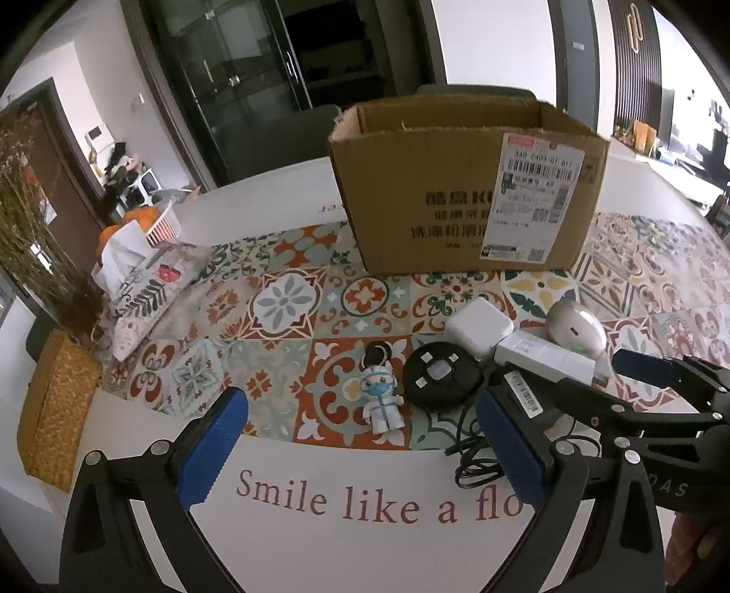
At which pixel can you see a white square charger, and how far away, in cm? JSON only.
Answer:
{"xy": [478, 326], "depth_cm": 20.0}

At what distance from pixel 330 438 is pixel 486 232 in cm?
21.7

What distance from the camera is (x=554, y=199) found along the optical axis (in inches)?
7.12

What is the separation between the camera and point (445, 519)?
14.5 centimetres

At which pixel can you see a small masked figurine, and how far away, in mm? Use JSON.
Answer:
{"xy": [381, 397], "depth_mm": 193}

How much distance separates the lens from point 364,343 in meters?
0.249

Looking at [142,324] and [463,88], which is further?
[463,88]

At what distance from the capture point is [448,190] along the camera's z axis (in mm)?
199

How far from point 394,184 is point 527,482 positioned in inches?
8.13

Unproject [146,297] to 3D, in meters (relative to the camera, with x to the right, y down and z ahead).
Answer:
(-0.308, -0.019, 0.315)

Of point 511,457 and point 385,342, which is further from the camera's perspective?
point 385,342

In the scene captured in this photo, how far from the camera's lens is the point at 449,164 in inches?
7.11

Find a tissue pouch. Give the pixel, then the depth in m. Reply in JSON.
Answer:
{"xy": [146, 283], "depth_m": 0.318}

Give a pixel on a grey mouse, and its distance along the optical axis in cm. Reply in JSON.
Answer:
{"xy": [576, 329], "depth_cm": 17.6}

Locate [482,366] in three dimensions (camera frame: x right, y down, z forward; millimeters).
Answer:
(88, 40, 188)

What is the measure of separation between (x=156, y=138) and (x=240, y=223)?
62.62 inches

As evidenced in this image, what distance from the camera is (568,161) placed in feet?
0.495

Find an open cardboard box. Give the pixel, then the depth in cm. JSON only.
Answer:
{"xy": [466, 192], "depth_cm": 19.7}

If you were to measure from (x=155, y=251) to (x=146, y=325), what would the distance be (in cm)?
11.8

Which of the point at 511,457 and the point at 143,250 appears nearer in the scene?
the point at 511,457

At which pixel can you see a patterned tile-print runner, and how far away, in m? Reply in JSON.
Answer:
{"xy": [283, 297], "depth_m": 0.310}

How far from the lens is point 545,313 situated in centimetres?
22.2

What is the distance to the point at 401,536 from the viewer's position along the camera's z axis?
0.471 ft
